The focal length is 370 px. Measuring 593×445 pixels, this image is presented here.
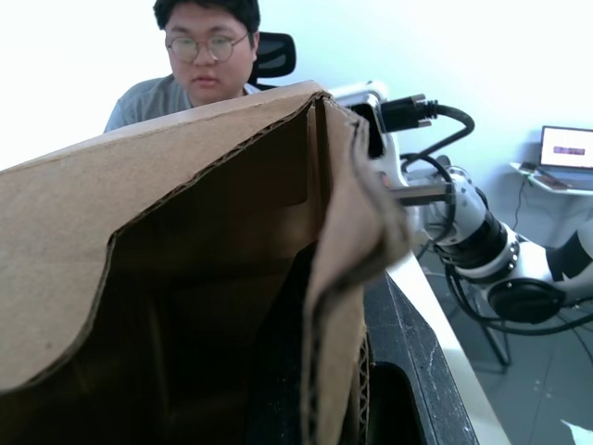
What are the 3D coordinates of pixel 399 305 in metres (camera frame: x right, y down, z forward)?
(0.020, 0.016, 0.070)

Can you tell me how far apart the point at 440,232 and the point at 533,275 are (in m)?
0.110

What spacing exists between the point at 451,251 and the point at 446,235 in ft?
0.088

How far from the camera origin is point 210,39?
759 millimetres

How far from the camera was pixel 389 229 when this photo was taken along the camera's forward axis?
60mm

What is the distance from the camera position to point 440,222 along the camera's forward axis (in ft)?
1.056

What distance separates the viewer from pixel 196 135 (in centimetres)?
6.2

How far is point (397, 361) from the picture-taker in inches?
2.39

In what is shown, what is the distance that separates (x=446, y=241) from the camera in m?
0.338

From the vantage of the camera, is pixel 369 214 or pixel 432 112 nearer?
pixel 369 214

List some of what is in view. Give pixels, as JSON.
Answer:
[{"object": "laptop", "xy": [568, 158]}]

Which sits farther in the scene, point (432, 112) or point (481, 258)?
point (481, 258)

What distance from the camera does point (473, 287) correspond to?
391mm

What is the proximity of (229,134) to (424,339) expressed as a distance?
0.049 meters

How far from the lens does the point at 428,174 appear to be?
12.33 inches

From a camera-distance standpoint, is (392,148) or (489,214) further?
(489,214)

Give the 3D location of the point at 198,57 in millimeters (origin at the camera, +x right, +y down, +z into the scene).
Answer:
(-212, -349, 777)
